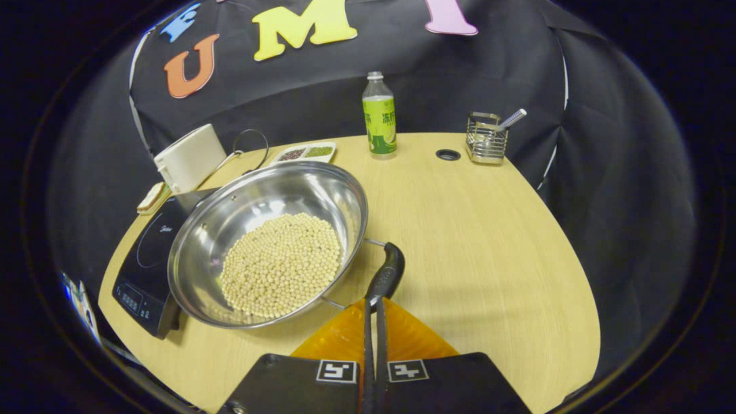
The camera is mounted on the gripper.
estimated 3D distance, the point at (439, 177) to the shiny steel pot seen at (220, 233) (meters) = 0.40
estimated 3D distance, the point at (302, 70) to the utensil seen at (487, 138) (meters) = 0.60
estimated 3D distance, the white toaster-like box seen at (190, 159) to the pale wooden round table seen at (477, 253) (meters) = 0.71
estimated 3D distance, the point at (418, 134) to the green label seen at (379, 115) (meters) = 0.22
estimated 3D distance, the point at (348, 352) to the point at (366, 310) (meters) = 0.04
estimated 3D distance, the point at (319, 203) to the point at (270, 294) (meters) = 0.17
